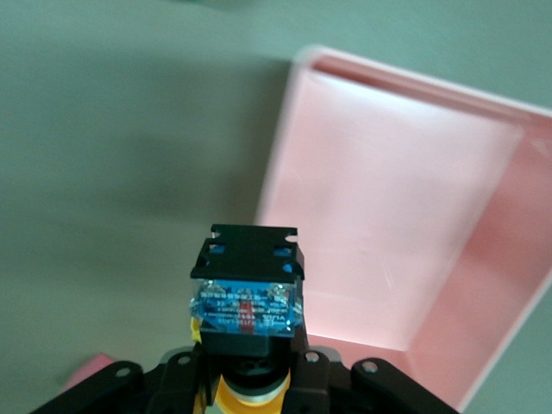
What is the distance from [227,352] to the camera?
0.115m

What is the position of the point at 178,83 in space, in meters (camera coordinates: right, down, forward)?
(-0.091, -0.114, 0.303)

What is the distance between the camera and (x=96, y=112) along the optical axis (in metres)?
0.314

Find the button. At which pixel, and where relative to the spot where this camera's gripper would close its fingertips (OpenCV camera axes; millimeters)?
(248, 297), offset (2, -32, -60)

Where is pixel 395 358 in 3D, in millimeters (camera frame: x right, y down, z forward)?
(149, 191, 421)

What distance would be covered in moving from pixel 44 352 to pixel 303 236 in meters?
0.377

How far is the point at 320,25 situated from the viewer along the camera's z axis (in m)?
0.284

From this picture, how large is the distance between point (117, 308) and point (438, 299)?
38.7 cm

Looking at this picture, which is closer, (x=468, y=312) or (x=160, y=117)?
(x=160, y=117)

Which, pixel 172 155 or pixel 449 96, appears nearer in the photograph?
pixel 449 96

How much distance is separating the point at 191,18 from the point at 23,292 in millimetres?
370

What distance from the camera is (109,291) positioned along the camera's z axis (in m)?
0.397

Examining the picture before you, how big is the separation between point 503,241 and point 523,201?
42 mm

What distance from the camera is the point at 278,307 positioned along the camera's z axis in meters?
0.104

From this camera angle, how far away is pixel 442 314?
383 millimetres

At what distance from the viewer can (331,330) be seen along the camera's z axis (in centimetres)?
41.9

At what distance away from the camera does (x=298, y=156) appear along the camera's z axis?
329 mm
